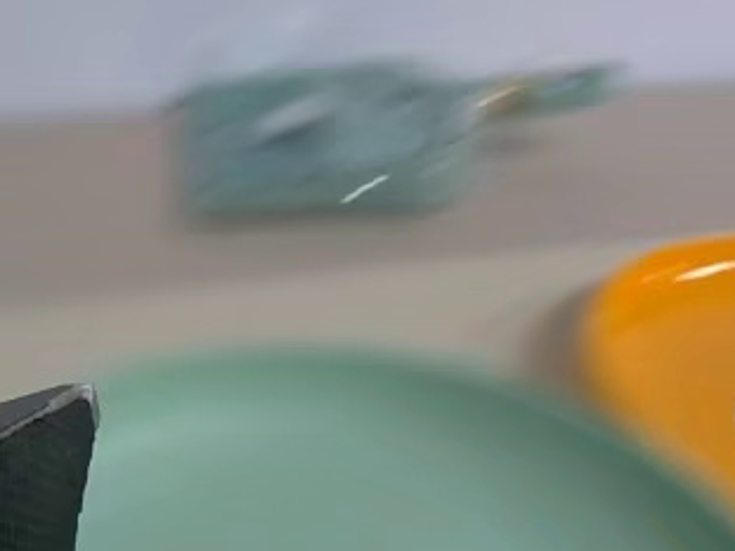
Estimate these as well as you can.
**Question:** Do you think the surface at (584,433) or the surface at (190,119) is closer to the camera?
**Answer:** The surface at (584,433)

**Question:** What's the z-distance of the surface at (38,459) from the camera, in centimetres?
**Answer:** Around 8.3 centimetres

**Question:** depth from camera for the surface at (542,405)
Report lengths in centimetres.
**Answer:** Around 24.0 centimetres

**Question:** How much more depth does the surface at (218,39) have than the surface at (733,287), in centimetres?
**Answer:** Around 19.5 centimetres

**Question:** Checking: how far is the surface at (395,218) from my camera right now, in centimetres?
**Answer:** Around 40.2 centimetres

